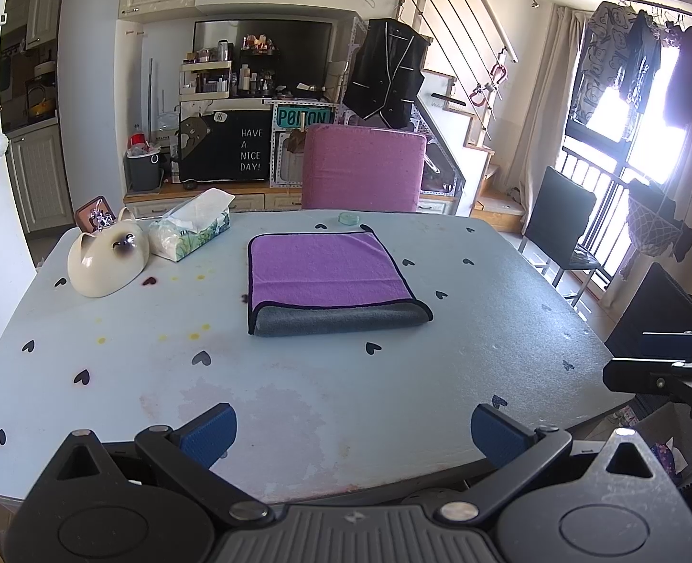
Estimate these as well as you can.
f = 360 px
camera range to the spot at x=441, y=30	1.81 m
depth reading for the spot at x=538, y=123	2.53 m
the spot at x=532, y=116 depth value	2.60 m
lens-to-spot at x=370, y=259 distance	0.73 m
